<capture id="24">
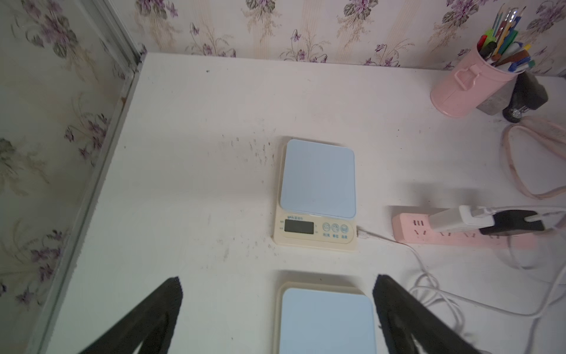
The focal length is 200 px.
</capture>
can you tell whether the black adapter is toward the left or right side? Right
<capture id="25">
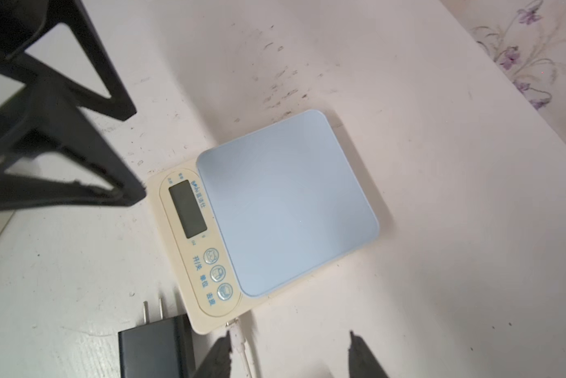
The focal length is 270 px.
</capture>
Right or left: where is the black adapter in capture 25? Left
